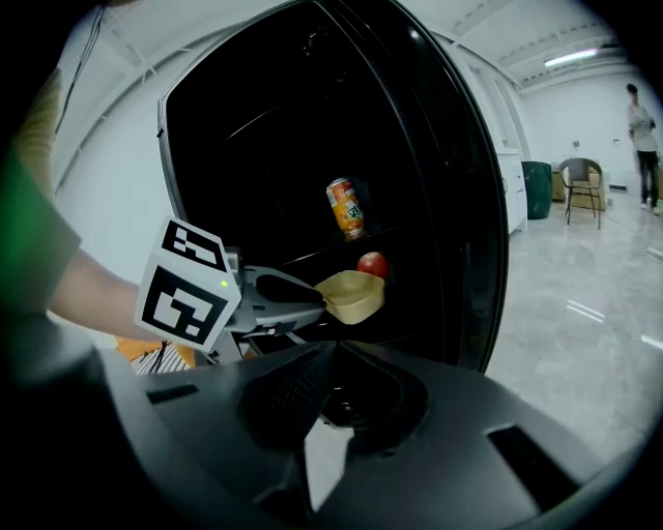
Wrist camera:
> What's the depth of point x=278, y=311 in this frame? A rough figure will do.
Roughly 6 inches
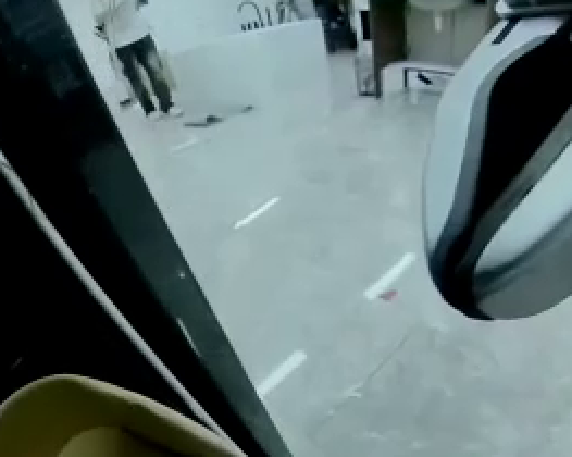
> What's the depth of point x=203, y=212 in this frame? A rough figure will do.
Roughly 58 inches
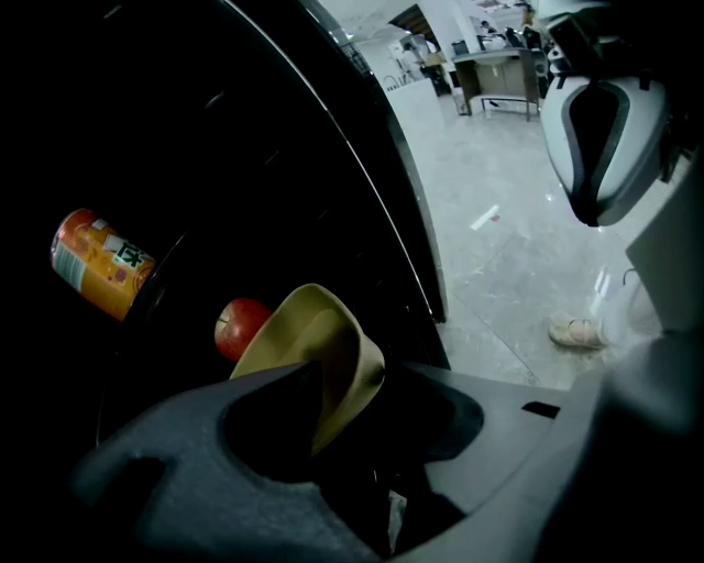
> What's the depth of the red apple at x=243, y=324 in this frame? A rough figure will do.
Roughly 6 inches
